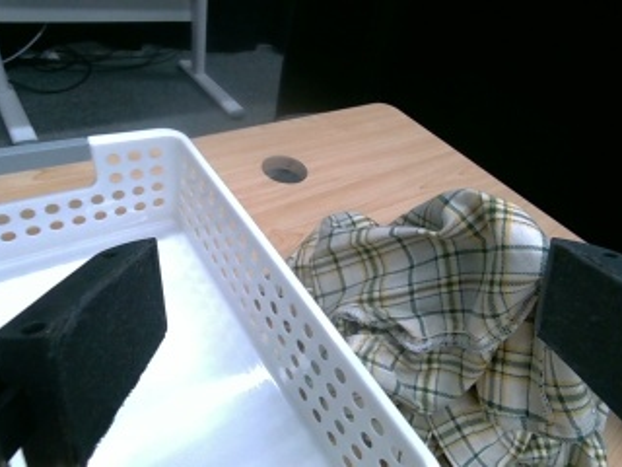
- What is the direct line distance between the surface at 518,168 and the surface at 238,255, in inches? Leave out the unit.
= 46.5
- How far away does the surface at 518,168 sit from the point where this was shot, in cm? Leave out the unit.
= 124.0
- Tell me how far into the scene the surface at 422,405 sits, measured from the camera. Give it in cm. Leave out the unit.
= 22.7
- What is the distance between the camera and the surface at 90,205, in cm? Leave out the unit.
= 30.8
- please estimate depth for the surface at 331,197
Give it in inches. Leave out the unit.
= 17.2
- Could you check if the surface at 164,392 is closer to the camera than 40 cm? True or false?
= True.
